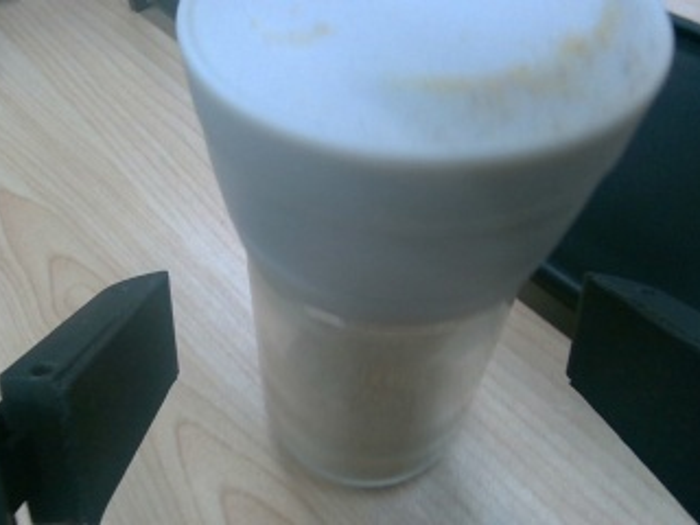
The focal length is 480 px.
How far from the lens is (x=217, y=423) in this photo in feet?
0.48

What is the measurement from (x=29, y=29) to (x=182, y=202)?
19.5 centimetres

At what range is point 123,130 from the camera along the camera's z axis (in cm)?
23.2

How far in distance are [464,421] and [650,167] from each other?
0.15 metres

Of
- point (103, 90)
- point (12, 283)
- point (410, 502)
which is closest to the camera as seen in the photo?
point (410, 502)

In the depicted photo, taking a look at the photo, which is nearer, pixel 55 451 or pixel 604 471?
pixel 55 451

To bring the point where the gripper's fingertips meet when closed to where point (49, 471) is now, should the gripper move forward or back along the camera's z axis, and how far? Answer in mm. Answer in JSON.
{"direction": "back", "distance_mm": 52}

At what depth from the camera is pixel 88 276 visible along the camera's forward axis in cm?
17.6

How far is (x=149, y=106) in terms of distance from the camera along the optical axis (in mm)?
244

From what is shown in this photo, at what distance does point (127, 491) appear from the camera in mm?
133

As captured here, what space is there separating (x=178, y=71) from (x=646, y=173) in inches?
9.49

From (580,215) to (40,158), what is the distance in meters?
0.24

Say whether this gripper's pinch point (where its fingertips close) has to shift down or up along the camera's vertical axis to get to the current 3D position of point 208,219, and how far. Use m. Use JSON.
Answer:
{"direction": "up", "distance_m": 0.026}

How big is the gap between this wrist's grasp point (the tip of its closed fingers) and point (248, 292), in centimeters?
7.3

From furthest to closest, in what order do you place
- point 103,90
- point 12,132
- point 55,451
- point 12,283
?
1. point 103,90
2. point 12,132
3. point 12,283
4. point 55,451

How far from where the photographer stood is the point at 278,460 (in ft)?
0.46

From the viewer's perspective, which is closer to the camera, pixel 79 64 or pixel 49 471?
pixel 49 471

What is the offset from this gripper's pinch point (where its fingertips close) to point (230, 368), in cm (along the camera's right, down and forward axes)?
(-4.3, 2.7, 4.3)

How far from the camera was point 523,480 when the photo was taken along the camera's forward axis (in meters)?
0.14

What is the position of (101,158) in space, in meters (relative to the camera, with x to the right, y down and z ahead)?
(-0.117, -0.049, 0.219)

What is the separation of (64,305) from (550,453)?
0.17 meters

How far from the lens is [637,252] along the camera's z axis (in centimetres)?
18.6

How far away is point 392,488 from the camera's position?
0.14 m

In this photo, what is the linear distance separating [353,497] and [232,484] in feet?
0.11

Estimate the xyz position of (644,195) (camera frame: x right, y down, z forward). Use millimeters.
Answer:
(123, -28, 204)

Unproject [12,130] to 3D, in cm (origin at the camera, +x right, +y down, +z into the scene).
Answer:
(-17.0, -6.7, 23.0)
